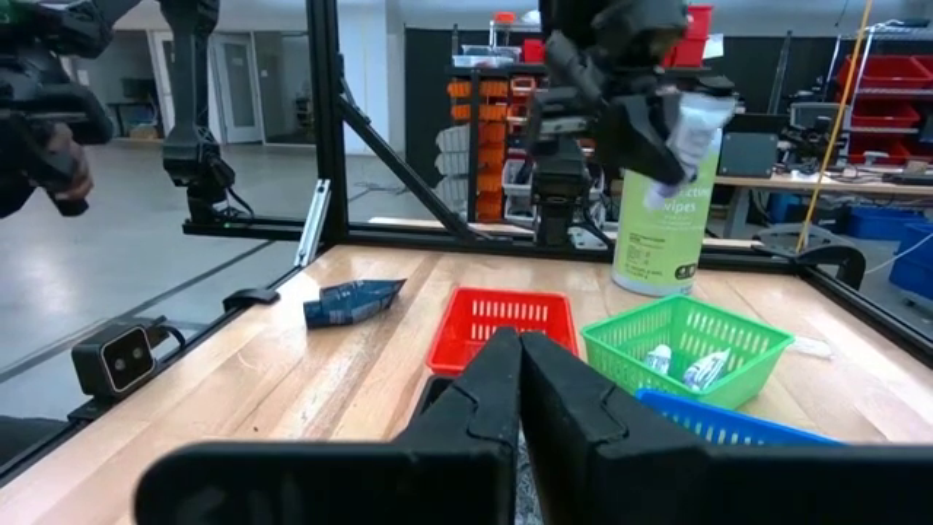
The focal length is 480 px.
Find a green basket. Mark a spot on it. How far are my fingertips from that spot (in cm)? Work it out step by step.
Where the fingertips would meet: at (513, 348), depth ≈ 10.9 cm
Green basket: at (685, 343), depth ≈ 48.2 cm
Forward = object depth − fingertip depth = 48.2 − 10.9 = 37.3 cm
Right of the fingertips ≈ 21.3 cm
Down from the fingertips ≈ 5.8 cm
Straight-line distance = √(forward² + right² + down²) = √(37.3² + 21.3² + 5.8²) = 43.3 cm
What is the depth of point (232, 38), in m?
4.490
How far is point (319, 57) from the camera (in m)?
0.716
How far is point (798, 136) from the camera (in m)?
2.656
